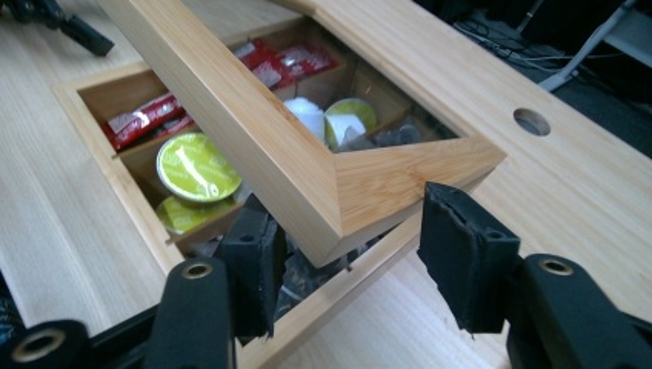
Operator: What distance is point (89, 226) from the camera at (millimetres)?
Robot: 249 millimetres
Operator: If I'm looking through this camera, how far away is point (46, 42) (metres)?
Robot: 0.350 metres
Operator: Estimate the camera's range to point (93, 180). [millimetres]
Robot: 270 millimetres
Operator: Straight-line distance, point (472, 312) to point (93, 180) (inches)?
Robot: 11.7 inches
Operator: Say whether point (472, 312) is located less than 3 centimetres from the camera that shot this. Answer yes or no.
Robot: No
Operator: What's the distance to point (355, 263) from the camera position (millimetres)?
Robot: 188 millimetres
